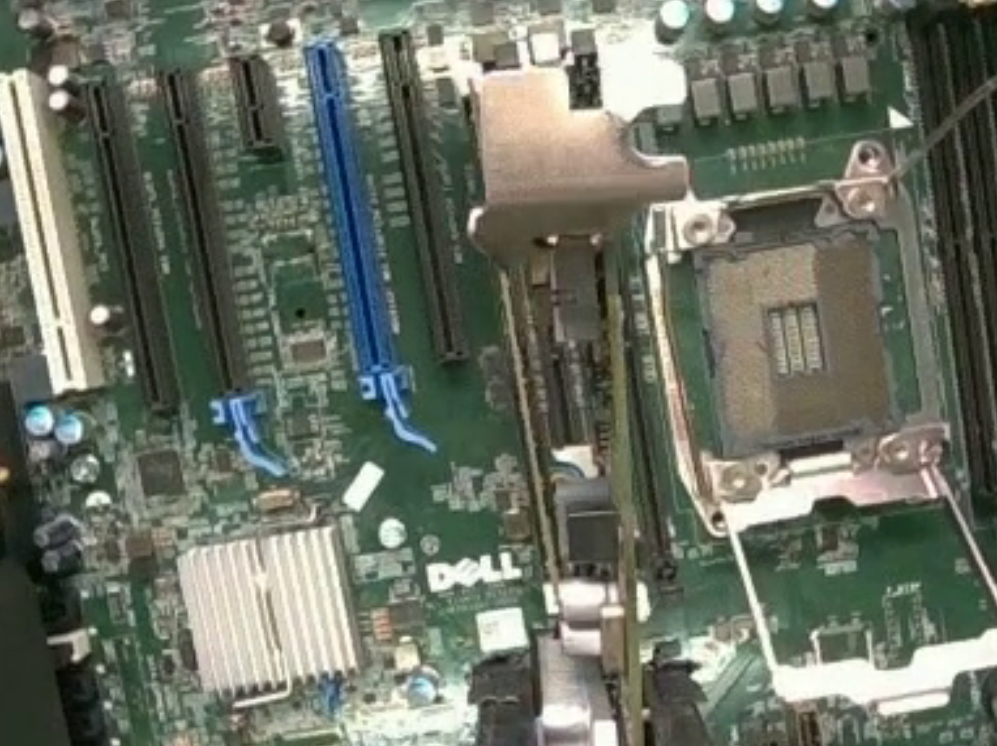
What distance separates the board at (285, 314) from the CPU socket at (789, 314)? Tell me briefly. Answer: Approximately 14 cm.
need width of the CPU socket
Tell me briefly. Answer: roughly 8 cm
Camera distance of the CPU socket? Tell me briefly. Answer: Roughly 29 cm.
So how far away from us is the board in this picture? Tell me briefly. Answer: 29 cm or so.
